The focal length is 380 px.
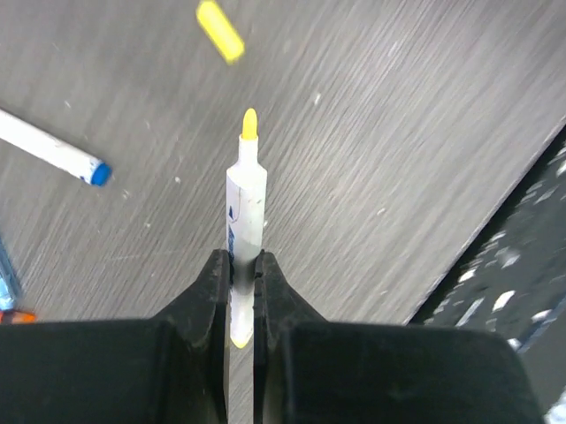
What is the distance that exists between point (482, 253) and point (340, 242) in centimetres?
8.9

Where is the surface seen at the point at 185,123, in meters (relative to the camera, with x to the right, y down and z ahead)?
(-0.058, -0.052, 0.221)

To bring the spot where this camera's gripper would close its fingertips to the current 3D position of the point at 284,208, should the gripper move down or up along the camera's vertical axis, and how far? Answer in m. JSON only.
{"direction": "up", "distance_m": 0.021}

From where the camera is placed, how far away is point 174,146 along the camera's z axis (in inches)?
8.79

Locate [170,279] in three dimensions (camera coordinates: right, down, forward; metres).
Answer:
(-0.073, 0.043, 0.239)

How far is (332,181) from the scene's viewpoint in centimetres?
23.3

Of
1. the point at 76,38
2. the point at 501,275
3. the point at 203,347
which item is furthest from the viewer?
the point at 501,275

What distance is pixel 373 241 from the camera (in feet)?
0.795

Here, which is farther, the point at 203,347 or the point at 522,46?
the point at 522,46

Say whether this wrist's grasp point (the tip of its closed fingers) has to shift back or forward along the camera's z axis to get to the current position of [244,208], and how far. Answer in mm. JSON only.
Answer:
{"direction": "back", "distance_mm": 31}

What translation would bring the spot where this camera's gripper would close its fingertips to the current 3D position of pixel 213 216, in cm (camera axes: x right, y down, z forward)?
(-2.6, -1.6, 8.5)

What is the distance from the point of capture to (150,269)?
0.778 ft

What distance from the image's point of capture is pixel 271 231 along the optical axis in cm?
23.7

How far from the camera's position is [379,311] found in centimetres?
25.2

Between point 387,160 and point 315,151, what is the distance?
4.3 centimetres

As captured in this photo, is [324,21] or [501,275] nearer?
[324,21]

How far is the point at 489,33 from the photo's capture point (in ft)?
0.730

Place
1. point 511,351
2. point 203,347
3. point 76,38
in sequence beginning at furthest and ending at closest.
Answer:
point 76,38 → point 203,347 → point 511,351

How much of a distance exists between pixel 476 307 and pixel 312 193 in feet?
0.425

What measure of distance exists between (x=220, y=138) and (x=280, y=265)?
3.42 inches

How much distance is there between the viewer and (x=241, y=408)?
0.856ft

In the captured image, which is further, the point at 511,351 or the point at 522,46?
the point at 522,46

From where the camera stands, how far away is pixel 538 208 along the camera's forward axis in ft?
0.800

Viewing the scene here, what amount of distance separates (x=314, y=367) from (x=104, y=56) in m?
0.227

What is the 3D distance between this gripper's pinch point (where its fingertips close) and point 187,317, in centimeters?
7.0

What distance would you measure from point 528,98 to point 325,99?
0.380 feet

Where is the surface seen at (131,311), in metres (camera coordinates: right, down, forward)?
(-0.100, 0.065, 0.242)
